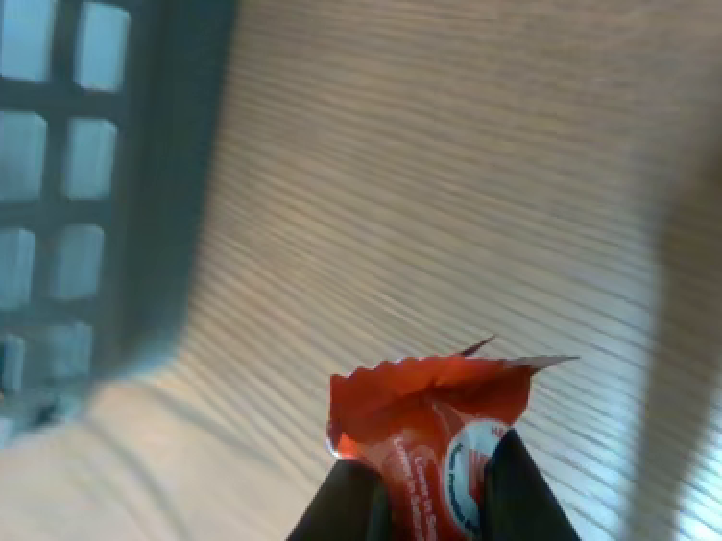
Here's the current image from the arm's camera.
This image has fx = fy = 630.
Pixel [354, 329] sits 8.3 inches from the camera.
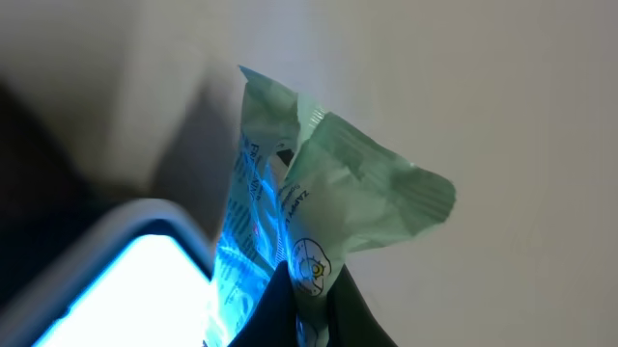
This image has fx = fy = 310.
Pixel [161, 311] sits 5.0 inches from the camera.
